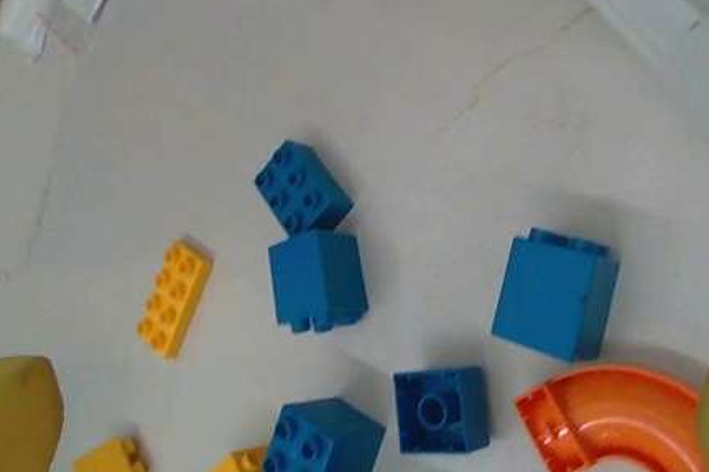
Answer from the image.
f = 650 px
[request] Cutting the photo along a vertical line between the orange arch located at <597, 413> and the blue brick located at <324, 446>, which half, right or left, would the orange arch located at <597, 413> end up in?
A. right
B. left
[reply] A.
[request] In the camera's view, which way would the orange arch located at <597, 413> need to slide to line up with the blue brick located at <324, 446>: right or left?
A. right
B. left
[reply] B.
